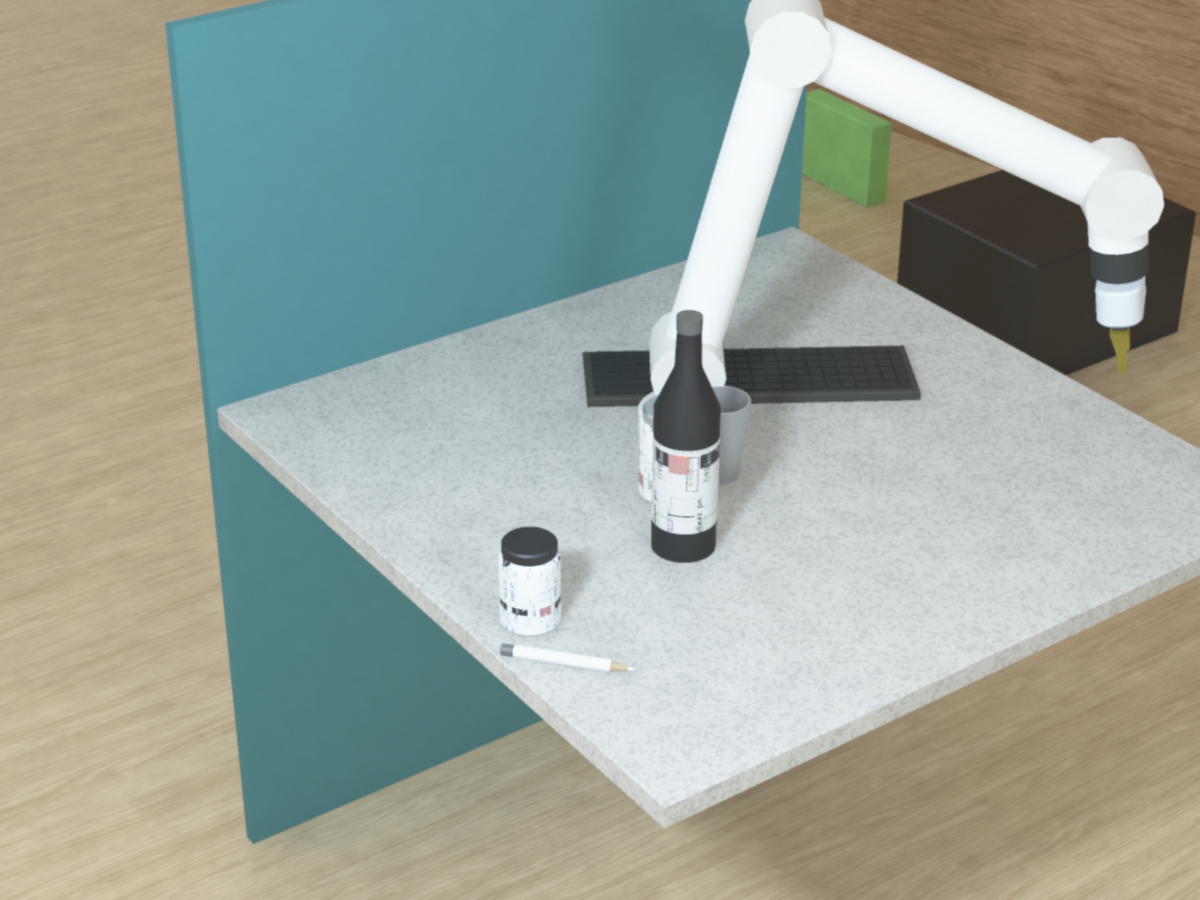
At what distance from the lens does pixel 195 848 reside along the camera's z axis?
321.2cm

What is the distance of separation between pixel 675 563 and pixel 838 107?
2782mm

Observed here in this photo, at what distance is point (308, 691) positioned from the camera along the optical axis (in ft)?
10.35

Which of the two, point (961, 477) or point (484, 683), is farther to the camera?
point (484, 683)

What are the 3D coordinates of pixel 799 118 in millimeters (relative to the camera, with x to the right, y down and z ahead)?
(293, -486, 3243)

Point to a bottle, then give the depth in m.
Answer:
(685, 452), 2.472 m

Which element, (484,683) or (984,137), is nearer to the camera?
(984,137)

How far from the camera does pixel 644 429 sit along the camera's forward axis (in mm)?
2611

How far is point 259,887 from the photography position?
314.1cm

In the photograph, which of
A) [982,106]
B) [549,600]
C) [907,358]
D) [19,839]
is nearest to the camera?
[549,600]

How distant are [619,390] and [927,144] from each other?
279.2 centimetres

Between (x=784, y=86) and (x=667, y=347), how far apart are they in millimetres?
366

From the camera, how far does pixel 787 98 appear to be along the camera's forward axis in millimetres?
2544

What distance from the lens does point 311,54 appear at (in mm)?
2708

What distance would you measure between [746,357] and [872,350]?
17.2cm

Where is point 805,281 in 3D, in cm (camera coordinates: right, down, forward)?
(29.5, -24.2, 317.3)

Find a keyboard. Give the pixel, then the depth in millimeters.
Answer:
(768, 375), 2899 millimeters

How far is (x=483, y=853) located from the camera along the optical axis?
10.516ft

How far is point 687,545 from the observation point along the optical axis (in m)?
2.54
